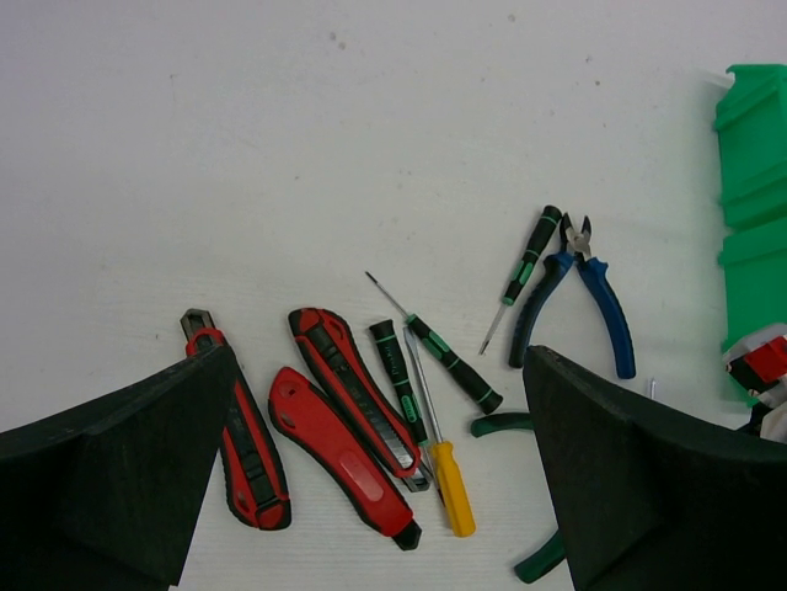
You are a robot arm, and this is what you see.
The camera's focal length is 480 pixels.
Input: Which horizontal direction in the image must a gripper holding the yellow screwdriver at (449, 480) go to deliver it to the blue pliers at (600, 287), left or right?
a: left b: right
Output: b: right
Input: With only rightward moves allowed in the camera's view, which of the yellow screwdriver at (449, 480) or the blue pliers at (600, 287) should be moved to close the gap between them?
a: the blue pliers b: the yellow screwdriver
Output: b: the yellow screwdriver
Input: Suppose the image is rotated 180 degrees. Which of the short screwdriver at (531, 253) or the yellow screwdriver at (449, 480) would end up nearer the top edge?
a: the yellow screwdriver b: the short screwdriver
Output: a: the yellow screwdriver
